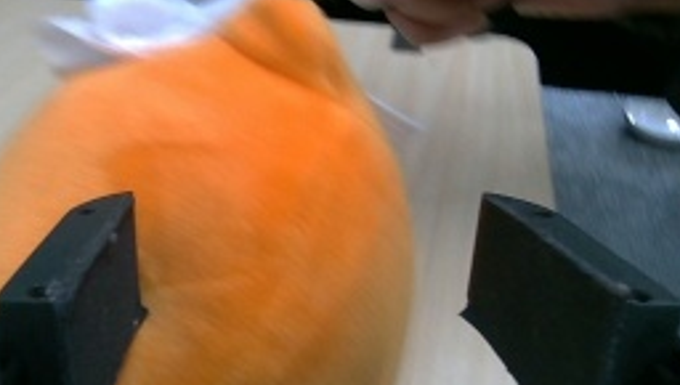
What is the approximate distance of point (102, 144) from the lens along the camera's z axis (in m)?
0.10

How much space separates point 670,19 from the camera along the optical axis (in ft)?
0.81

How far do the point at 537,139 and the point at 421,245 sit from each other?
4.52 inches

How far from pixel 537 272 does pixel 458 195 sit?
20.1 centimetres

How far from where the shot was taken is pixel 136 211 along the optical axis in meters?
0.10

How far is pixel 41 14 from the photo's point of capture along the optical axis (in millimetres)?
432

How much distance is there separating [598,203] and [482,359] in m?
1.27

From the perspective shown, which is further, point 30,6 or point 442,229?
point 30,6

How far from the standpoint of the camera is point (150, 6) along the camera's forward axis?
14.7 cm

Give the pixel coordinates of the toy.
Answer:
(224, 261)

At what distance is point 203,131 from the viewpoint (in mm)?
123

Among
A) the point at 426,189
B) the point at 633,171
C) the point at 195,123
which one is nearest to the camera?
the point at 195,123

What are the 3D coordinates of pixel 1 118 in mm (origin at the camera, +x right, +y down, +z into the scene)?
(-199, -44, 314)

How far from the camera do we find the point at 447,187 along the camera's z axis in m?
0.29

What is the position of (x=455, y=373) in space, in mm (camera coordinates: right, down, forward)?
(39, 63, 210)

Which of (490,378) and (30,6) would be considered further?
(30,6)

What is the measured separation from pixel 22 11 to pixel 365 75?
0.29 metres

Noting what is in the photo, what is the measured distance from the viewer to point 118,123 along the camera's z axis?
11.1 centimetres
